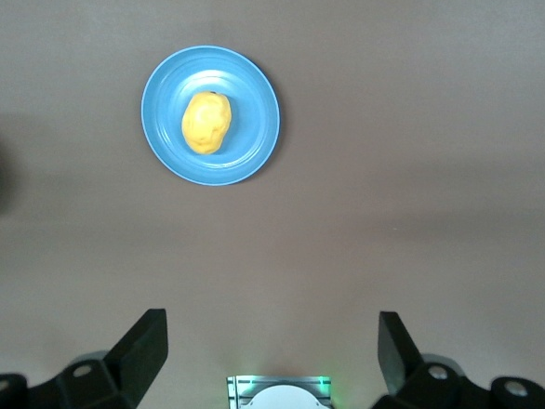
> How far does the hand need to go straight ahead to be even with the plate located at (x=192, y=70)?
Around 382 millimeters
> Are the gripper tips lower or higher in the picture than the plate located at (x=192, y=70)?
Lower
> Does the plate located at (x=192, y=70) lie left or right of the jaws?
Left
